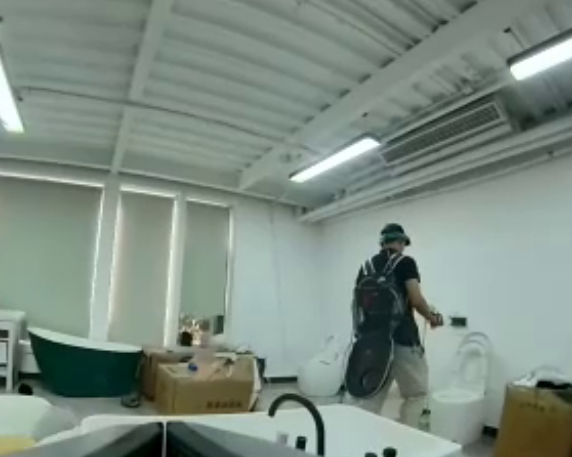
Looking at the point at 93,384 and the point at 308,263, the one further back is the point at 308,263.
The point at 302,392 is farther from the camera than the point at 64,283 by 0.79 meters.
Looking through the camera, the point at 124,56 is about 1.91 meters away.
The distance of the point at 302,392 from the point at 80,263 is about 3.18 meters.
